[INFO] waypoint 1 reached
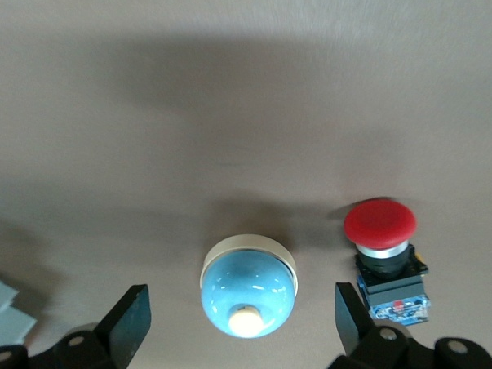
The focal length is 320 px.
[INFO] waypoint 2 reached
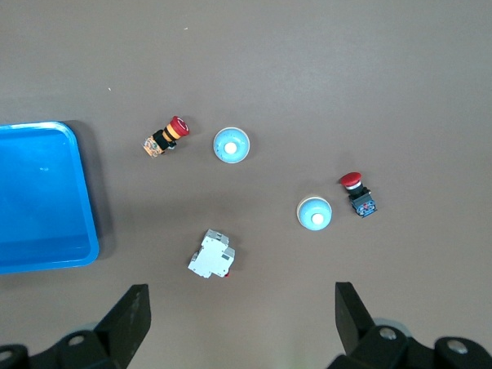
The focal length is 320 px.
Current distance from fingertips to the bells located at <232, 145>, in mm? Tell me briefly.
Around 384 mm, I'd say.
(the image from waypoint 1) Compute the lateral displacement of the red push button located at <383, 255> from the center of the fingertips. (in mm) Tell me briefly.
75 mm right or so.
